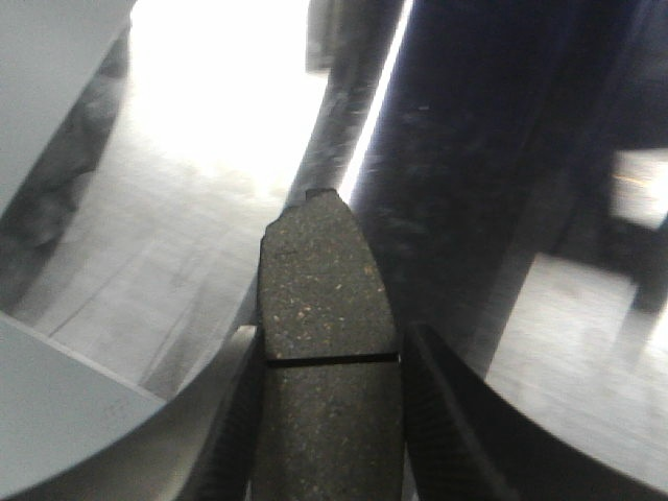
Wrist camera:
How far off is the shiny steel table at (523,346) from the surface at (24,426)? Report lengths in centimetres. 105.3 centimetres
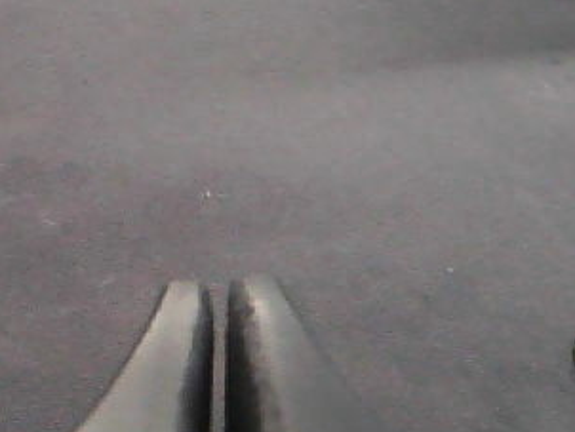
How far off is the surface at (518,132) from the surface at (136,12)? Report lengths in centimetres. 37.5 centimetres
